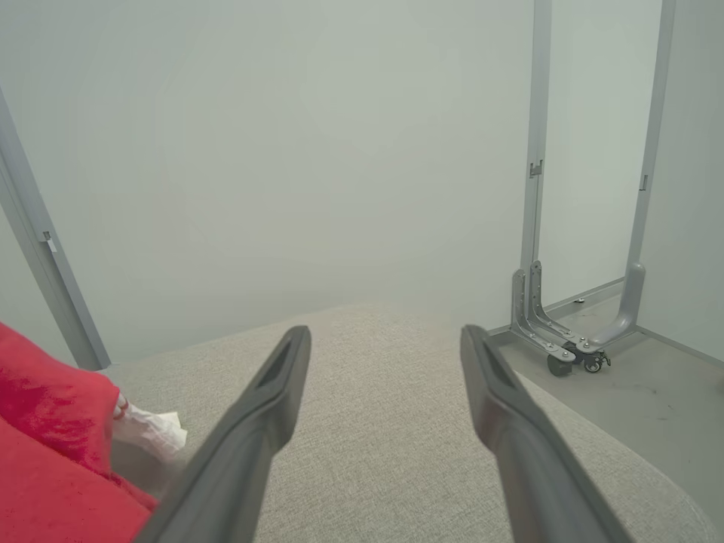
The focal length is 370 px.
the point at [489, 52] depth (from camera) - 80.0 cm
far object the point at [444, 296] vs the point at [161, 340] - The point at [444, 296]
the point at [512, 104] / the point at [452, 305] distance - 48.1 cm
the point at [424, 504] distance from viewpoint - 22.9 cm
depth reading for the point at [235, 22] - 65.9 cm
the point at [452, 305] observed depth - 94.4 cm
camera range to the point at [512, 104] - 84.8 cm
